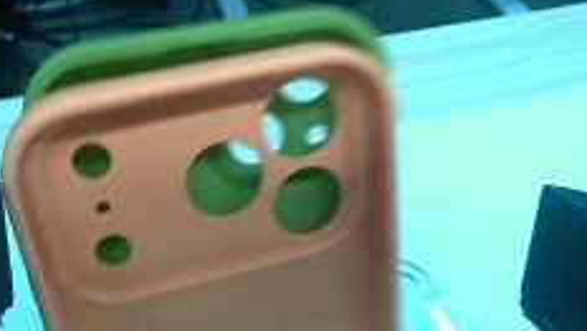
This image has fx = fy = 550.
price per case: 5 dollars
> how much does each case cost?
each case costs 5 dollars.
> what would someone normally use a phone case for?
protecting a phone
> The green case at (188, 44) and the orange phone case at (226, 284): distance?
5.1 cm
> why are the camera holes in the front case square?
they're not square, they're round
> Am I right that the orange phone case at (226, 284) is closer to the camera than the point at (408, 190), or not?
yes
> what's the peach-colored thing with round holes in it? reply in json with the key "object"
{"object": "phone case"}
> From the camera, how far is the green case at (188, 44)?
9.8 cm
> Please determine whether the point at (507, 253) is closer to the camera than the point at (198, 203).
no
